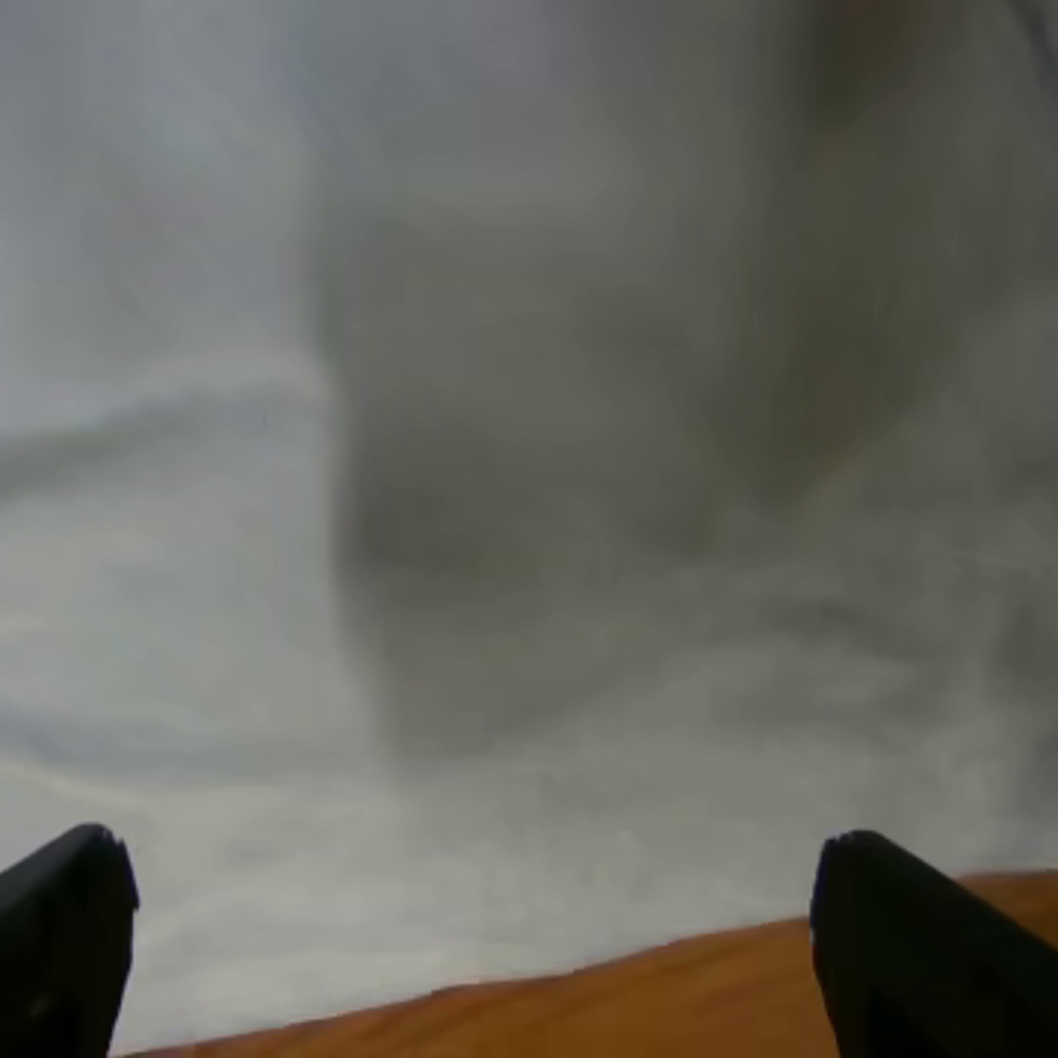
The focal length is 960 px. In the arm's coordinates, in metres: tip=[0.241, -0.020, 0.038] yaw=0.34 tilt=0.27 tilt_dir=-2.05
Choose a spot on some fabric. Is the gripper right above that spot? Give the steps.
Fabric: pixel (418, 444)
Spot straight below the gripper: (540, 582)
Gap right in the image ≈ -0.018 m
Gap up in the image ≈ 0.019 m
Image right, in the arm's axes = (cos(yaw), sin(yaw)) = (cos(0.34), sin(0.34)) = (0.943, 0.333)
Image up, in the arm's axes = (-sin(yaw), cos(yaw)) = (-0.333, 0.943)
Move = gap right × image right + gap up × image up = -0.018 × (0.943, 0.333) + 0.019 × (-0.333, 0.943) = (-0.023, 0.012) m
Goal = tip + move = (0.241, -0.020) + (-0.023, 0.012) = (0.218, -0.008) m
Length of the move = √((-0.023)² + 0.012²) = 0.026 m
Lined up (within 0.02 m)? 0.026 ≥ 0.02, so no
